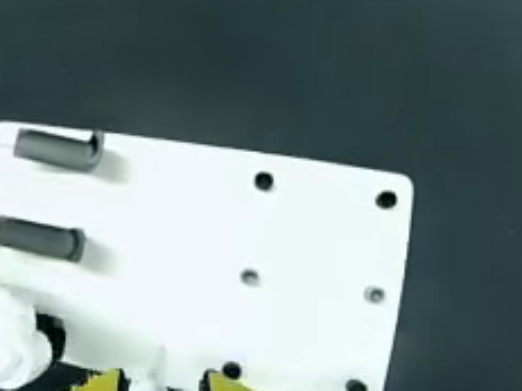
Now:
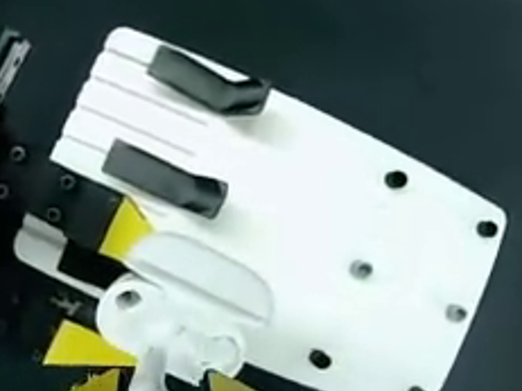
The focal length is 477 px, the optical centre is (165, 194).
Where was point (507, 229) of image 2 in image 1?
[415, 194]
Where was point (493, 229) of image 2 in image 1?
[393, 198]
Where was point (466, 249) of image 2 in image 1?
[369, 226]
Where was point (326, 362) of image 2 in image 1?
[237, 373]
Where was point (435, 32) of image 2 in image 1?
[280, 27]
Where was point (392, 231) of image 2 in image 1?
[274, 230]
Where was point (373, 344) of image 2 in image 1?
[289, 346]
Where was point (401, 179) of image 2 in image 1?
[268, 179]
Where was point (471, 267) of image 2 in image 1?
[380, 243]
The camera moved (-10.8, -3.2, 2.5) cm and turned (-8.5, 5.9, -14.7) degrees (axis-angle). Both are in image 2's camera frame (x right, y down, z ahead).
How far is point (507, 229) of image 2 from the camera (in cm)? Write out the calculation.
Match in image 1: (415, 194)
Lens distortion: too large to triangulate
Depth ≈ 28.0 cm
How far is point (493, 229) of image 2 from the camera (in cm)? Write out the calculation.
Match in image 1: (393, 198)
Lens distortion: too large to triangulate
Depth ≈ 26.6 cm
